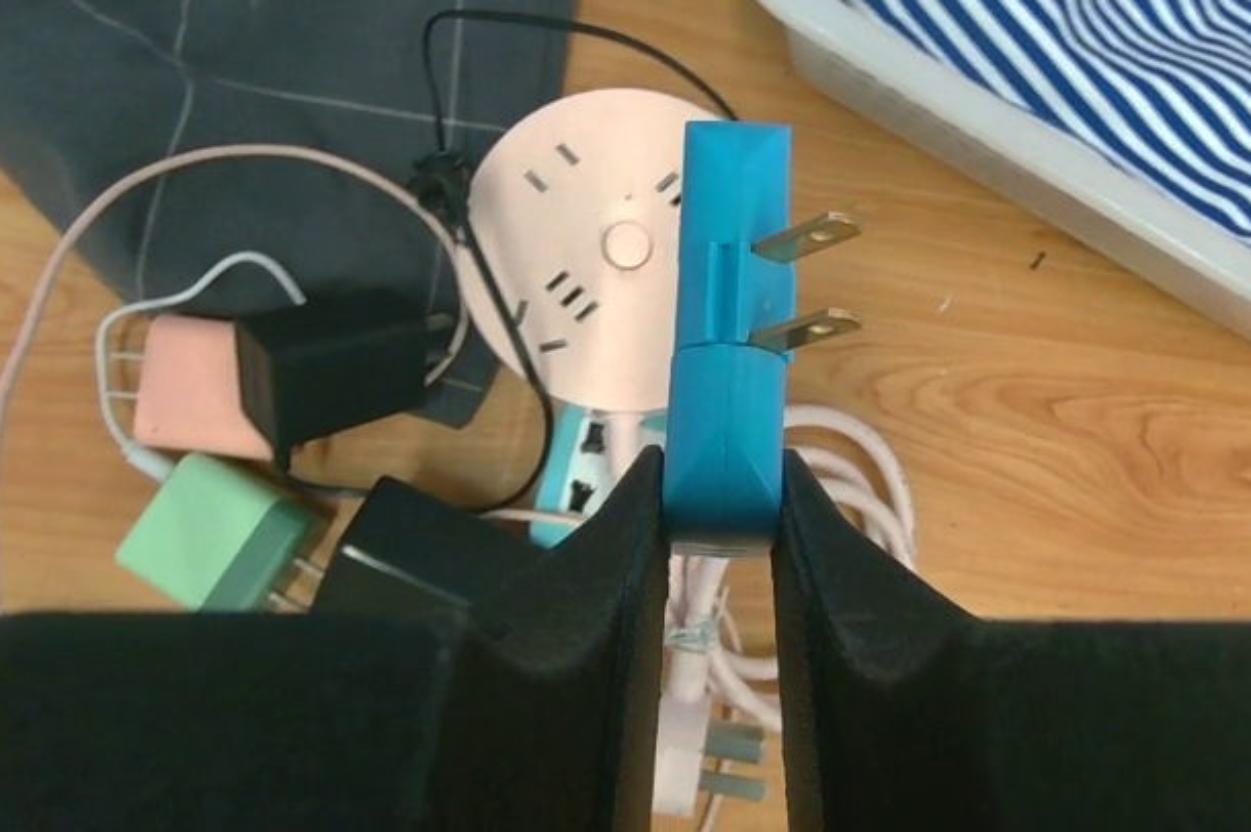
The actual length of the black adapter at 341,351 is close to 6.7 cm.
